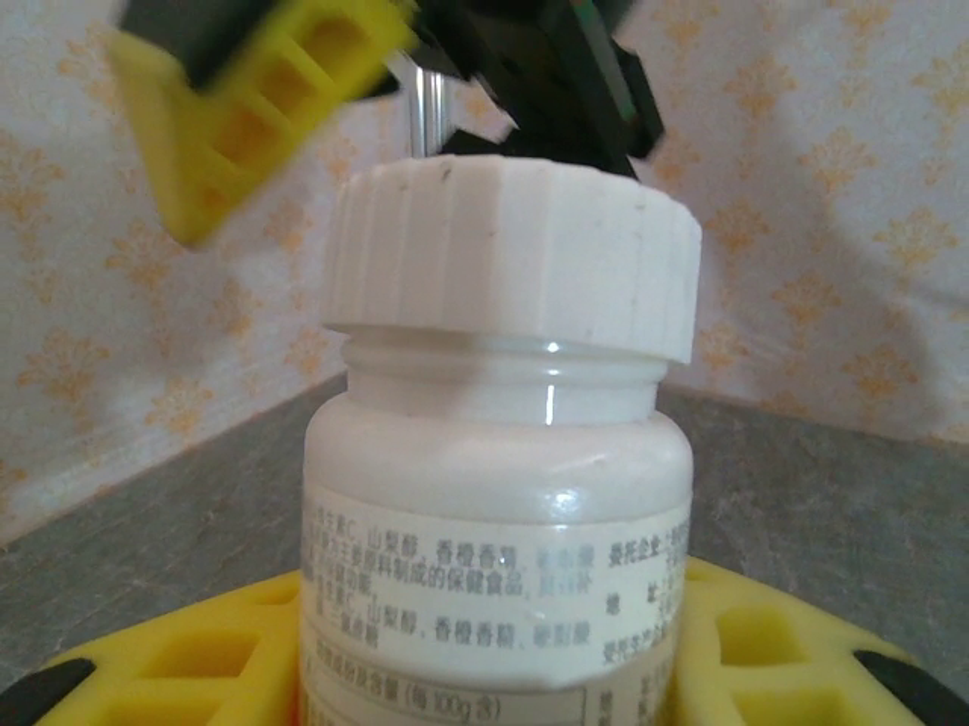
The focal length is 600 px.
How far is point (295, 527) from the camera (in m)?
0.397
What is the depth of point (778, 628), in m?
0.065
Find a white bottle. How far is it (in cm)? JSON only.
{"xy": [500, 477], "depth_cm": 5.0}
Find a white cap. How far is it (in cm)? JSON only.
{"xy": [479, 245], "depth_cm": 4.9}
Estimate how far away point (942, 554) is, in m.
0.369
